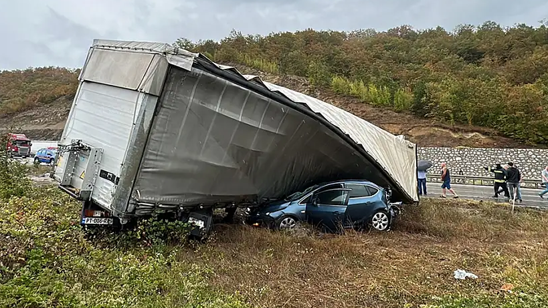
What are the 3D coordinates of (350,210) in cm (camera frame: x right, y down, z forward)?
(165, 120, 820)

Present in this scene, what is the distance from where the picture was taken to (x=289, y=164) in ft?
26.1

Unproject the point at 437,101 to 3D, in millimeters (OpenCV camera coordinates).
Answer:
(11501, -3705, 26521)

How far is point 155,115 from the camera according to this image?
549 centimetres

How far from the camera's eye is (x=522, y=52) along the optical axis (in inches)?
1466

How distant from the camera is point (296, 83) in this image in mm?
35052

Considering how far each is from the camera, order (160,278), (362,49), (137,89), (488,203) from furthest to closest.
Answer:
1. (362,49)
2. (488,203)
3. (137,89)
4. (160,278)

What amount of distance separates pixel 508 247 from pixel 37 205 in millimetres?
8799

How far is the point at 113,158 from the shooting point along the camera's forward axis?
18.7 feet

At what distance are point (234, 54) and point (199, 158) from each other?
37.5 m

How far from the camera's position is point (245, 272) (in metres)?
5.18

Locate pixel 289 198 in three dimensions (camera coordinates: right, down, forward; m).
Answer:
(0.33, 0.98, 8.32)

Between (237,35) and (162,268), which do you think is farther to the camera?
(237,35)

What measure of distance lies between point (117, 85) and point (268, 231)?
3.82 meters

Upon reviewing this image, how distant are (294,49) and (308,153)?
36.6 meters

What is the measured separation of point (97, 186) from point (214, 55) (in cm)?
3940

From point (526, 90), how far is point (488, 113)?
8.68 ft

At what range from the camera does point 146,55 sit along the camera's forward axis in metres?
5.58

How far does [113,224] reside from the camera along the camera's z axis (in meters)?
6.24

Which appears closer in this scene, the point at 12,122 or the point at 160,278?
the point at 160,278

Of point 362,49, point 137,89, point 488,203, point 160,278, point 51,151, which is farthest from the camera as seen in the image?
point 362,49

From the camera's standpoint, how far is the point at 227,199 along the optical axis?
23.6 ft
